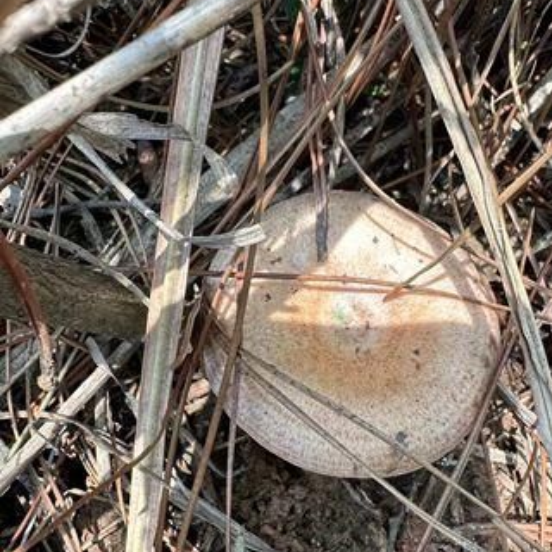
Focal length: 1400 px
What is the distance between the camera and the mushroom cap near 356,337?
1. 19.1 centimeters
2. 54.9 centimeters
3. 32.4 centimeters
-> 3
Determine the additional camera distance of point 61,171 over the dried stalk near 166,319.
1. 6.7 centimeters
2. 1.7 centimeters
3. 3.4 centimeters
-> 1
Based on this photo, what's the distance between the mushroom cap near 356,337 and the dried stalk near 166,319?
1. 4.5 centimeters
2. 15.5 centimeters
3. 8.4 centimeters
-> 1
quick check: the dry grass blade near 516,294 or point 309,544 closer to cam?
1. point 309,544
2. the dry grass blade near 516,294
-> 2
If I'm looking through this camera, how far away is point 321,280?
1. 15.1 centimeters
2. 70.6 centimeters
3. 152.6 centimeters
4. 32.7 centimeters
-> 4
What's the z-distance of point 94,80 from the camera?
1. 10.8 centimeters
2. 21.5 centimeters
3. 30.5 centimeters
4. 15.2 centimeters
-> 2
